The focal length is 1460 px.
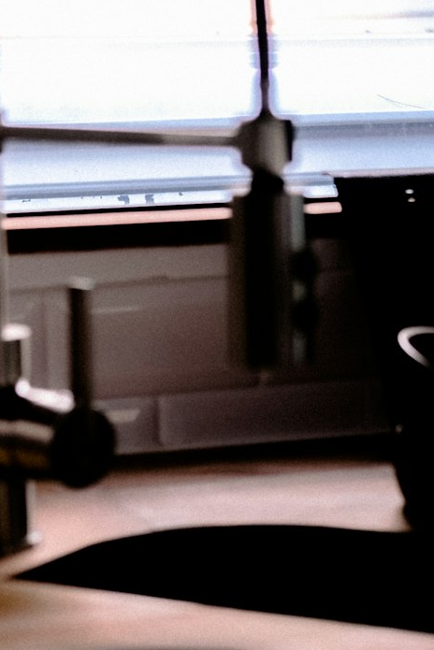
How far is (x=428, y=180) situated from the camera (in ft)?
5.48

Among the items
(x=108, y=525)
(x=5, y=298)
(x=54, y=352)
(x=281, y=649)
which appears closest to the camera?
(x=281, y=649)

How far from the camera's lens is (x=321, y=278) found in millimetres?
1704

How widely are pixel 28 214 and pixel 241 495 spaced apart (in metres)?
0.51

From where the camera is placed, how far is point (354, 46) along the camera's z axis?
179cm

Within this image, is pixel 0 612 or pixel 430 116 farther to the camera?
pixel 430 116

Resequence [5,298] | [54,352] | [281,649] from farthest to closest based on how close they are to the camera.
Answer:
[54,352] > [5,298] > [281,649]

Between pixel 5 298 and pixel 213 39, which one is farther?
pixel 213 39

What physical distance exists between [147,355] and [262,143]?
89cm

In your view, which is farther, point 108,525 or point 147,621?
point 108,525

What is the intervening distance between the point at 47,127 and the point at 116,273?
803 mm

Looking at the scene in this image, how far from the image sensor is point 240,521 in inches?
47.2

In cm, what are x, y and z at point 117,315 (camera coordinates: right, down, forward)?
(-11, -1, 163)

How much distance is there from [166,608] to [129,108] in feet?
3.27

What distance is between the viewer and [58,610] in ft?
2.89

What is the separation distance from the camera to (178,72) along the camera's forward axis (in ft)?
5.76

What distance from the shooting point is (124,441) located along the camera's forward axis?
5.36ft

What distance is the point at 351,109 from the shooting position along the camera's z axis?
1.81 m

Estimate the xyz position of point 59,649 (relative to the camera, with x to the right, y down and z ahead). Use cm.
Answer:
(-9, 18, 79)

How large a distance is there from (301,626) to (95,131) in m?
0.30

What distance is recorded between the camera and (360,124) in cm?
182

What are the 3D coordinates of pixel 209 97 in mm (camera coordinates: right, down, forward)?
(-9, -272, 1775)

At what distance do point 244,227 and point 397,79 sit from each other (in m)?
1.14
